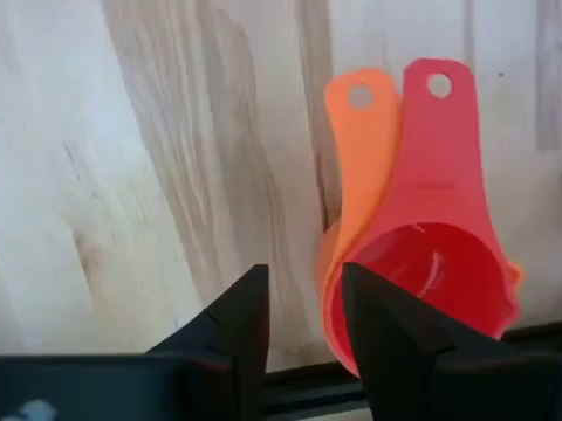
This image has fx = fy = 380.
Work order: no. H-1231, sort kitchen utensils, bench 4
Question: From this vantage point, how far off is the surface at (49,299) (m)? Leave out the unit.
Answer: 0.205

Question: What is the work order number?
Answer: The work order number is H-1231.

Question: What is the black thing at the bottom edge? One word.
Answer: Gripper

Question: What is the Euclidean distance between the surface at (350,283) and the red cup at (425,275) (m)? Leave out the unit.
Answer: 0.111

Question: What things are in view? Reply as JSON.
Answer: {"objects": ["red measuring cup", "orange measuring cup", "black gripper fingers", "wooden surface"]}

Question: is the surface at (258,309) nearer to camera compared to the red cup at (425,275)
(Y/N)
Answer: Y

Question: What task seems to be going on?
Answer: Gripping nested measuring cups

